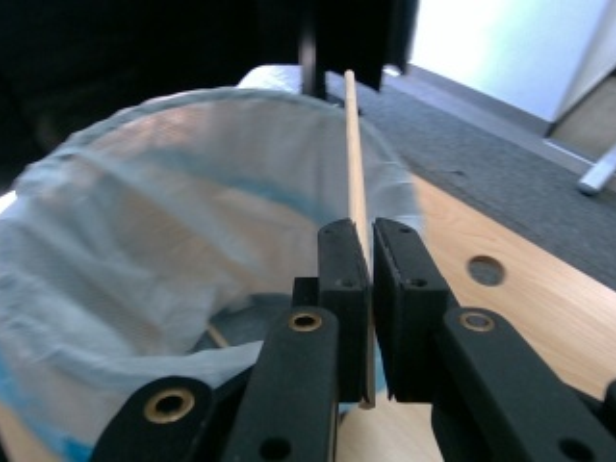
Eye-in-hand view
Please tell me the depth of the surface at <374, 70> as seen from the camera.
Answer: 164.8 cm.
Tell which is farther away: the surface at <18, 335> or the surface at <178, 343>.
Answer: The surface at <178, 343>.
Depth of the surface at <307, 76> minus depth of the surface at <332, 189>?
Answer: 146.7 cm.
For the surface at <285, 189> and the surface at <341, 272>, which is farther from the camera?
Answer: The surface at <285, 189>.
